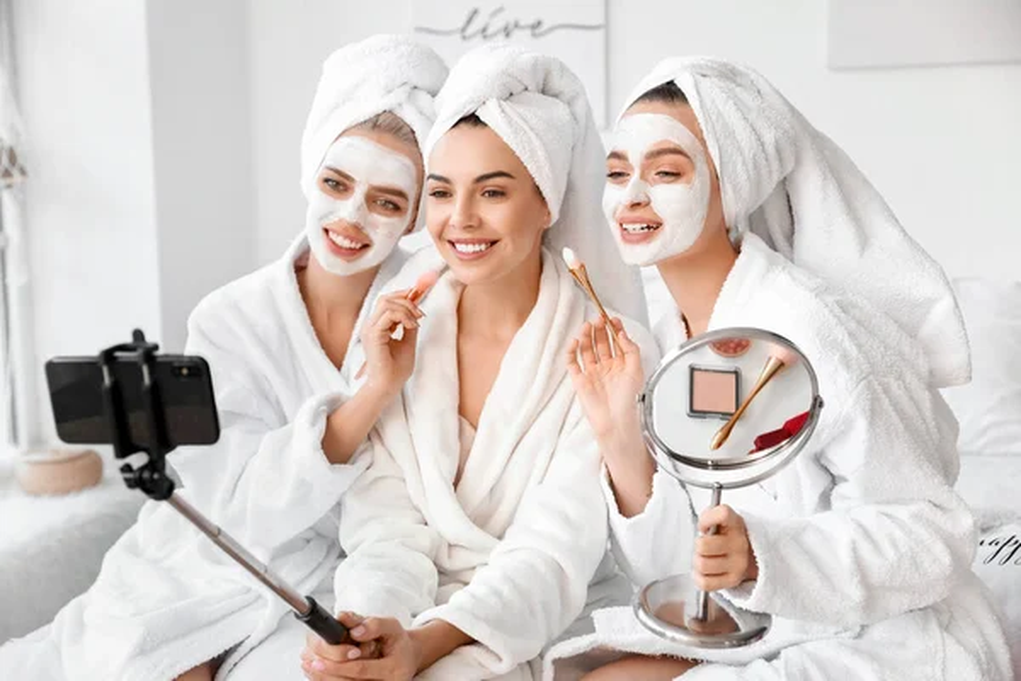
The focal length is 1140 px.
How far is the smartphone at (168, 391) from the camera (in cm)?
79.3
